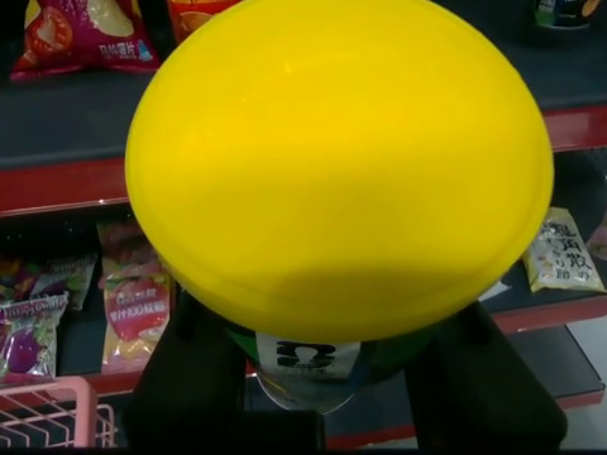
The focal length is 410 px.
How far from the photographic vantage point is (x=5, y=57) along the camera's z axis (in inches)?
18.70

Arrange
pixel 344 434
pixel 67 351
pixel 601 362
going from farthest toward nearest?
pixel 601 362 → pixel 344 434 → pixel 67 351

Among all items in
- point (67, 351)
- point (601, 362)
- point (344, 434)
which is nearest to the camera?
point (67, 351)

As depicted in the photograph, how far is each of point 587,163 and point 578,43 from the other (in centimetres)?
56.3

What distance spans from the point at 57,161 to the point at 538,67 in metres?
0.487

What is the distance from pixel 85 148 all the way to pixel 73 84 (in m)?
0.146

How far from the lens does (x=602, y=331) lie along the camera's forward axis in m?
1.284

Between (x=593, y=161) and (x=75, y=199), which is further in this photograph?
(x=593, y=161)

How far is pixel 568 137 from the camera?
0.407m

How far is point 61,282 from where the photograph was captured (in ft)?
2.397

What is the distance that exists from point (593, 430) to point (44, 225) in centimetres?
143.5

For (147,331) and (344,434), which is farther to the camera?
(344,434)

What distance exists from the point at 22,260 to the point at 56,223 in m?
0.095

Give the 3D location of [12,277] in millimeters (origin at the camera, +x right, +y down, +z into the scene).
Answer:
(-546, 94, 741)

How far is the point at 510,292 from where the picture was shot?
0.742 m

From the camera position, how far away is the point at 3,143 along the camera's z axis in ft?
1.195

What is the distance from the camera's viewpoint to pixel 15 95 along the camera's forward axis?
43.2 centimetres

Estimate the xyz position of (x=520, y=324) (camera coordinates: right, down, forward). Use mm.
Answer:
(377, 169, 725)

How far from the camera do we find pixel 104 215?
0.774m

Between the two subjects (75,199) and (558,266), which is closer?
(75,199)

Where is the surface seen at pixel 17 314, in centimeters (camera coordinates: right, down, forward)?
(-48.1, 14.6, 66.4)

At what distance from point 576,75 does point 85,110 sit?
1.640ft

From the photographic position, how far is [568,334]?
1174mm
